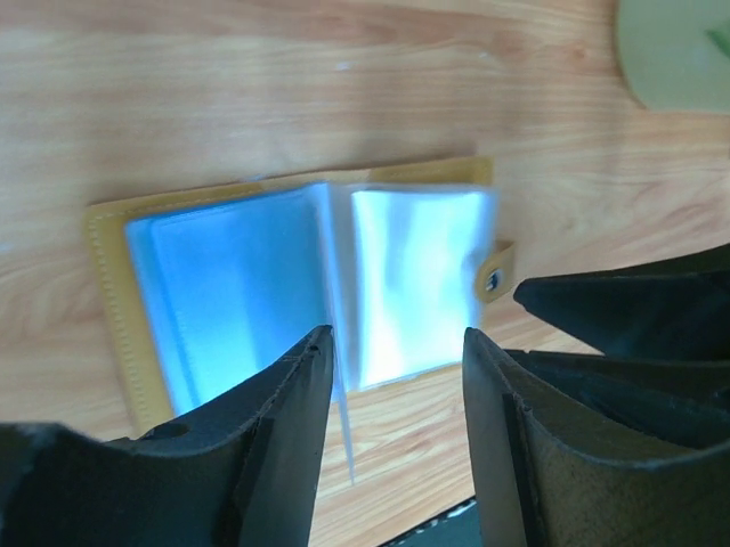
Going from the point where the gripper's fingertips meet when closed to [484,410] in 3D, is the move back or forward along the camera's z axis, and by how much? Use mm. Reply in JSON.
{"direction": "back", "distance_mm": 41}

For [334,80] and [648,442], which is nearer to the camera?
[648,442]

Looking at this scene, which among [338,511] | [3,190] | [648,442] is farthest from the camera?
[338,511]

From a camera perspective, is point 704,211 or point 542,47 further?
point 704,211

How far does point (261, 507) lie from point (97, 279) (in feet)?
0.403

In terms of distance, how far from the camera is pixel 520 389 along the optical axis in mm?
94

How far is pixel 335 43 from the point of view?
7.13 inches

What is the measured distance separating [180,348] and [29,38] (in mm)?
102

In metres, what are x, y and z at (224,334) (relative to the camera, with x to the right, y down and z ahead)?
(-0.051, 0.022, 0.184)

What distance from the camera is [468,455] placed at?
0.960 feet

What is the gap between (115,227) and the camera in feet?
0.541

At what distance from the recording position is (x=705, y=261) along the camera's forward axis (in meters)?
0.167

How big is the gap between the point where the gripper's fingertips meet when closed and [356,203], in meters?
0.068

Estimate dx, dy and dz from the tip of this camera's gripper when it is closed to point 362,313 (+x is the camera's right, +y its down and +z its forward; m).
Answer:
(-0.011, -0.002, 0.064)

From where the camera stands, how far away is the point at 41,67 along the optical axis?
14.4cm

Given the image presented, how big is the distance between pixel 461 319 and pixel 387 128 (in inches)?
4.04

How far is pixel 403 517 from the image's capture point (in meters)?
0.281

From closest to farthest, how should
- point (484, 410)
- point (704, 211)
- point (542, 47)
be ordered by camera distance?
1. point (484, 410)
2. point (542, 47)
3. point (704, 211)

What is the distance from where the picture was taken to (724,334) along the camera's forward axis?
16.8 cm

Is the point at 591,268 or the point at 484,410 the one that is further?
the point at 591,268

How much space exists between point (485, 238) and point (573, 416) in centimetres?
16.7

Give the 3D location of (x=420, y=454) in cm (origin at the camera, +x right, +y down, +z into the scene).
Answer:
(3.1, 10.0, 27.1)

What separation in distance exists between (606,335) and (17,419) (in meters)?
0.217

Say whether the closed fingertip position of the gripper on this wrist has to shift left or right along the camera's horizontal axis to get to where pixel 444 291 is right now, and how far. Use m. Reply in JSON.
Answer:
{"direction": "right", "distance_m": 0.028}

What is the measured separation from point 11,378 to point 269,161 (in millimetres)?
110

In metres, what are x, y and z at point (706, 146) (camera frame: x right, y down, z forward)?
(0.236, -0.088, 0.322)

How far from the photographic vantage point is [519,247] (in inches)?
10.24
